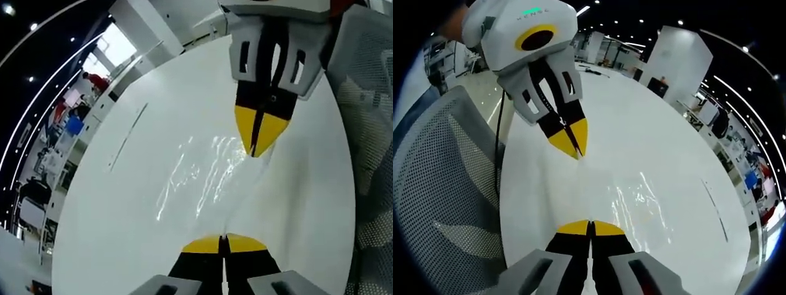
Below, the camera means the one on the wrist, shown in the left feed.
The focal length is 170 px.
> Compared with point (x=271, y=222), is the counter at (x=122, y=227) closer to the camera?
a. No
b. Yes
a.
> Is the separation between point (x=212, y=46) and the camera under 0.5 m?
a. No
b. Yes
a.
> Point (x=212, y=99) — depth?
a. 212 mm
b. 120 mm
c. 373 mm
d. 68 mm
c.
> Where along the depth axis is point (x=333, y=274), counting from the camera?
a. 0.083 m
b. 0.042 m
a.
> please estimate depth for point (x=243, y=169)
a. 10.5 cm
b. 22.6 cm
b.
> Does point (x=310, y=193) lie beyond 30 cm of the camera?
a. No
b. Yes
a.
